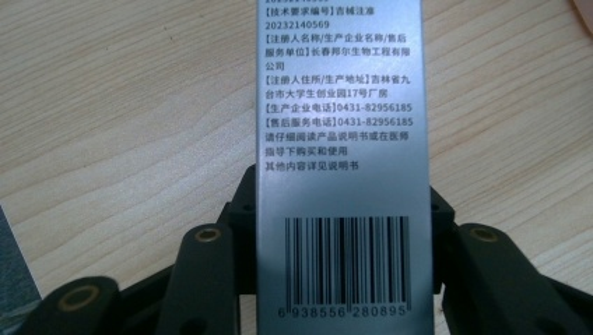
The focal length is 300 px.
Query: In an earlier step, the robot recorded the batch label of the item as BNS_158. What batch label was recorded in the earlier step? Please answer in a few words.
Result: BNS_158
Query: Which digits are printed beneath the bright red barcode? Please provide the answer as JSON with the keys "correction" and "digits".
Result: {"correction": "The barcode is black, not bright red.", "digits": "6938556280895"}
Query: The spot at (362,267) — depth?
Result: Estimated at 6.8 cm.
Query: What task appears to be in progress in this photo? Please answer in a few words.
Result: Handling a printed product box
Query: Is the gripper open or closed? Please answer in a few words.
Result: Closed around an object
